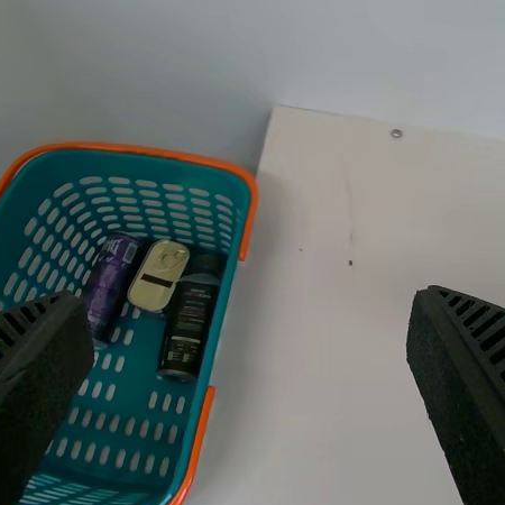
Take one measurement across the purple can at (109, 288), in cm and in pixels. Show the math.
Actual size ≈ 4.7 cm
Edge pixels: (89, 280), (124, 294)
Size in the image = √((124 - 89)² + (294 - 280)²) = 38 px
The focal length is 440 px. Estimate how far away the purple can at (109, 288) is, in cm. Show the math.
Depth = focal length · actual size / size in the image = 440 · 4.7 / 38 = 54.4 cm
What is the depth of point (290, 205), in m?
0.520
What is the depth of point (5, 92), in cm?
53.1
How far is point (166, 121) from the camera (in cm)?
65.8
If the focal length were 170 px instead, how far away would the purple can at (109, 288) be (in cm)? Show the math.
Depth = focal length · actual size / size in the image = 170 · 4.7 / 38 = 21.0 cm
